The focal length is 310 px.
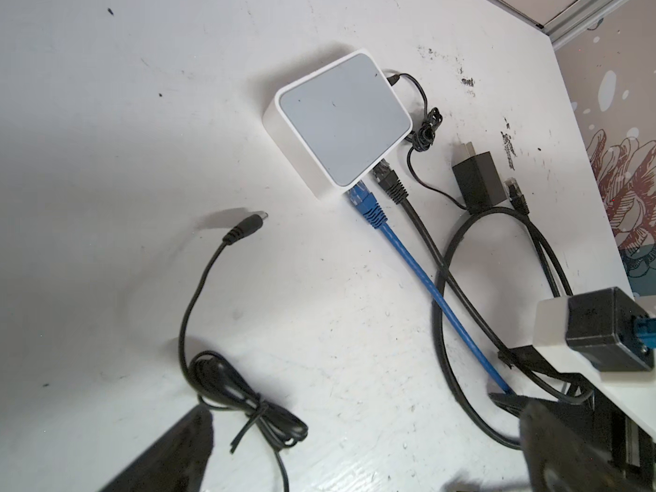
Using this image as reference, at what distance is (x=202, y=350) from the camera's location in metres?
0.164

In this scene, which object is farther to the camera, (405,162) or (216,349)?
(405,162)

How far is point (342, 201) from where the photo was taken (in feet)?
0.732

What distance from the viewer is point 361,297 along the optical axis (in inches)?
8.45

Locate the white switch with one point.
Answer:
[340,118]

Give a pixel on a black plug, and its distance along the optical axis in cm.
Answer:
[392, 184], 24.1 cm

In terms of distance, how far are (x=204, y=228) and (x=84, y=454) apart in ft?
0.322

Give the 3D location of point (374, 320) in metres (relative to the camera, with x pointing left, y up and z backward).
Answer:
(-0.033, -0.048, -0.216)

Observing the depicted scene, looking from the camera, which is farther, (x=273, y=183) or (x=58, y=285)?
(x=273, y=183)

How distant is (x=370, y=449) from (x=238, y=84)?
226 millimetres

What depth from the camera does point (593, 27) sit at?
20.80 inches

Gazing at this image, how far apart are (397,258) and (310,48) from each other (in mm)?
161

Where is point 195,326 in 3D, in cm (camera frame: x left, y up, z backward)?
(6.4, -3.6, -16.5)

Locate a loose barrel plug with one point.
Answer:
(248, 226)

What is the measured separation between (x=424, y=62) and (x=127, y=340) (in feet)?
1.077

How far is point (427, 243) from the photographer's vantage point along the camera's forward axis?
250mm

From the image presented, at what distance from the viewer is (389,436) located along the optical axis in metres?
0.203

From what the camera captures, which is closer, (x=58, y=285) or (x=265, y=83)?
(x=58, y=285)

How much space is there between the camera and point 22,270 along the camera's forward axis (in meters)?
0.140

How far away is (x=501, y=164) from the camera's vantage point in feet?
1.144
